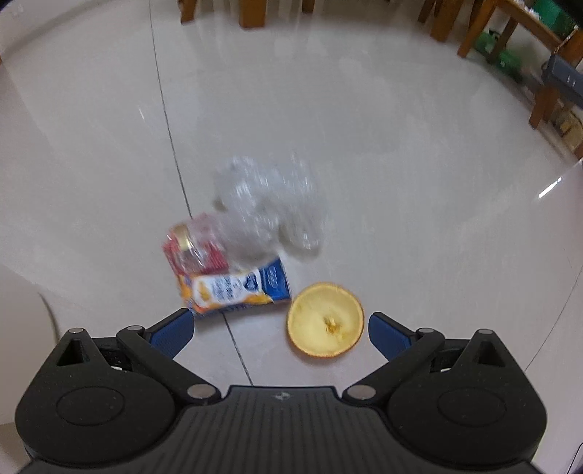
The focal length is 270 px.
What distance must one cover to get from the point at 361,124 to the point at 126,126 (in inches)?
16.67

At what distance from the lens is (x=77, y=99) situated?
41.3 cm

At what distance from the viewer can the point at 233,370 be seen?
0.272 meters

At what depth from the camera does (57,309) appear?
10.43 inches

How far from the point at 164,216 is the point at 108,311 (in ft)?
0.484

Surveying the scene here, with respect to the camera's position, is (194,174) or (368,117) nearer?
(194,174)

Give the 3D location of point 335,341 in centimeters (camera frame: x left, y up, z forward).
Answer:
(-5.4, -10.0, 26.8)

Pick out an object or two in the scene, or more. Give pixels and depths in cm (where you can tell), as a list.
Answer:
- blurred clear plastic bag (269, 208)
- wooden bench (521, 22)
- red packet (190, 251): 29.4 cm

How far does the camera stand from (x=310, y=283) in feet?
1.047

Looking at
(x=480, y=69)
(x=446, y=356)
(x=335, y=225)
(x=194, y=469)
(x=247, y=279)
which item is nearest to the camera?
(x=194, y=469)

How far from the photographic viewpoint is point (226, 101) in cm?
42.7

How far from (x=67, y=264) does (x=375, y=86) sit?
67.1 cm

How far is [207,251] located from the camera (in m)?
0.300

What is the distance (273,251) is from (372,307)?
143 mm

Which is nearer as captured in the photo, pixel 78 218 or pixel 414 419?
pixel 414 419

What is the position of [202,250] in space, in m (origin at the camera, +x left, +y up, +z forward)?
(0.093, -0.005, 0.299)

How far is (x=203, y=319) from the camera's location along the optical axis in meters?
0.289

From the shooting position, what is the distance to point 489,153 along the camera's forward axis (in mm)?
477
